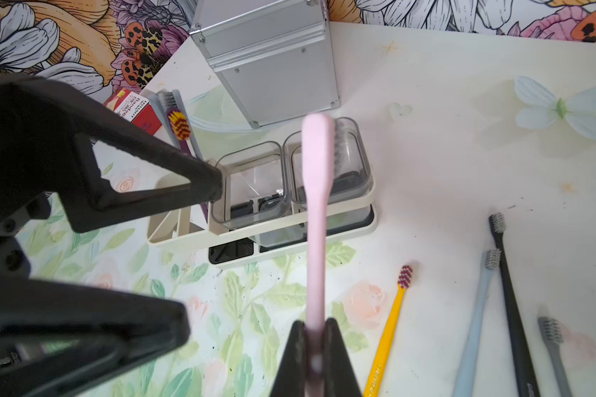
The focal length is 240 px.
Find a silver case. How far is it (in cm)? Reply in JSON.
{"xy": [269, 45], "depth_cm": 29.7}
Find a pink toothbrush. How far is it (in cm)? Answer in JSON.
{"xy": [315, 211], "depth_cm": 8.7}
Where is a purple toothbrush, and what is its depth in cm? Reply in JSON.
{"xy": [178, 126], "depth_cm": 20.3}
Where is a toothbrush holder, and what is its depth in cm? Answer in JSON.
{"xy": [169, 230], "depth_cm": 23.7}
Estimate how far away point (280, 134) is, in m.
0.398
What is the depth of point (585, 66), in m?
0.310
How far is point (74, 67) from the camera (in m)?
0.513
